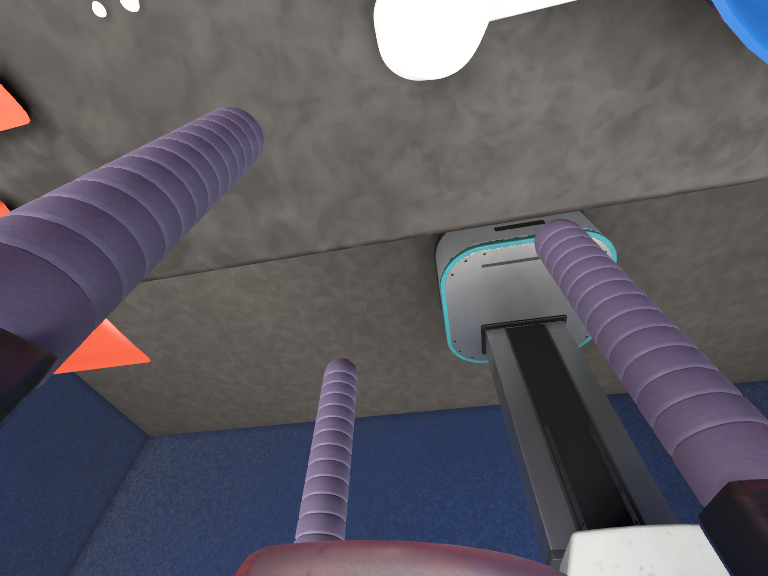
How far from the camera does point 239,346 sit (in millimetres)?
1599

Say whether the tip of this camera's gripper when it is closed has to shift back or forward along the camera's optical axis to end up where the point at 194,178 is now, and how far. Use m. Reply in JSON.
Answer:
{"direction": "back", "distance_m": 0.073}

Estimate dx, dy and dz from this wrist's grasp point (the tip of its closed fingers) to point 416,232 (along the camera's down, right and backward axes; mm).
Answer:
(-53, 39, -257)

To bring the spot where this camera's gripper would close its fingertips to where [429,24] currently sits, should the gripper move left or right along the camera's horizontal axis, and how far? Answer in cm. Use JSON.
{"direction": "right", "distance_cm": 3.5}

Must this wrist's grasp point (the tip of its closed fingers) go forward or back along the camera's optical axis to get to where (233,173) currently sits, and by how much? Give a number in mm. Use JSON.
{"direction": "back", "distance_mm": 56}

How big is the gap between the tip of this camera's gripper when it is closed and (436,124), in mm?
240

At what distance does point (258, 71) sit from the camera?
0.993ft

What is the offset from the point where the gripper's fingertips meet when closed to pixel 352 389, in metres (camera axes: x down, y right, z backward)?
(0.059, -0.014, -0.019)

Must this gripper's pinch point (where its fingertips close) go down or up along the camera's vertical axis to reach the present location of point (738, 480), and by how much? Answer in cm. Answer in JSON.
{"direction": "down", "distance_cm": 4.2}

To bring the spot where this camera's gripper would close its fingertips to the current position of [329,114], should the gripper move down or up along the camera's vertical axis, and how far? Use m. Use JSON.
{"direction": "up", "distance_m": 0.152}

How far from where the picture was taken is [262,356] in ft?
5.38

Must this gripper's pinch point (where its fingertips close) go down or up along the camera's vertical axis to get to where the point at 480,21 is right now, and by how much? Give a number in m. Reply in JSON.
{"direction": "up", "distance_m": 0.189}

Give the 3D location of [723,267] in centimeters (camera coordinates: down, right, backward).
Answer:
(-7.6, 125.7, -126.6)

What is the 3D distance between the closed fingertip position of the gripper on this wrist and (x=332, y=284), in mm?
1236

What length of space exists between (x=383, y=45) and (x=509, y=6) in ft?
0.33

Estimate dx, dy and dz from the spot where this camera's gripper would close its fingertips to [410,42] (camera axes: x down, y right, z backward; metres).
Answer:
(-0.177, 0.021, -0.122)

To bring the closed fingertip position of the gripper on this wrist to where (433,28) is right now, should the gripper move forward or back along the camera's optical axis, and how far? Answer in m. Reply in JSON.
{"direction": "forward", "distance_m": 0.116}

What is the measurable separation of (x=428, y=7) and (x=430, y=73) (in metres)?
0.04

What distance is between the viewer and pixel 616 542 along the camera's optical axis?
19.27 inches
